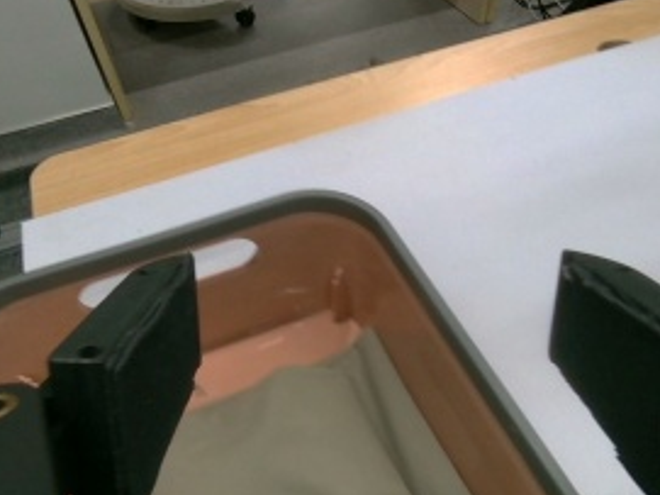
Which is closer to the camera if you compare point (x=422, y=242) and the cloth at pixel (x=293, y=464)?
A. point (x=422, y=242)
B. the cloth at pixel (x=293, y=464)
B.
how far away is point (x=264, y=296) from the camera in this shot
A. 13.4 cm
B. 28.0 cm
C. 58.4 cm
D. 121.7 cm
B.
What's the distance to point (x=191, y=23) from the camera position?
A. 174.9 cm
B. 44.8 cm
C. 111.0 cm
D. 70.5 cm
A.
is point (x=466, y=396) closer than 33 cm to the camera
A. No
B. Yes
B.
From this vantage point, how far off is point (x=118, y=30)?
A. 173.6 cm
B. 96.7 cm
A.
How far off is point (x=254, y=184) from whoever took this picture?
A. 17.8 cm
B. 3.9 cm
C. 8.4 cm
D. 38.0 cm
D.
